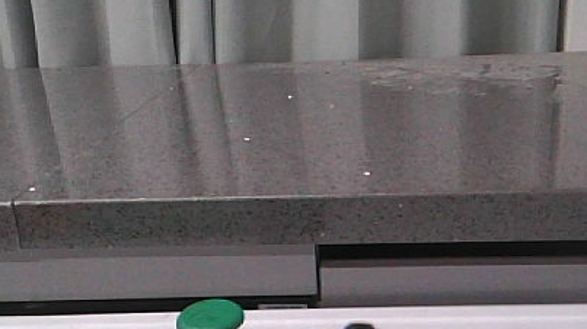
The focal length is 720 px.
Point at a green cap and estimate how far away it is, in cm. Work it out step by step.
Location: (213, 319)
Opposite edges: (178, 319), (242, 319)
Span in pixels = 242 − 178 = 64 px
True span ≈ 3.7 cm
Distance from the camera = focal length × true span / span in pixels = 720 × 3.7 / 64 = 41.6 cm
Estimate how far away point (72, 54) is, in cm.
116.9
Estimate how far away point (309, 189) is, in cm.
54.7
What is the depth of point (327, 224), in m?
0.538
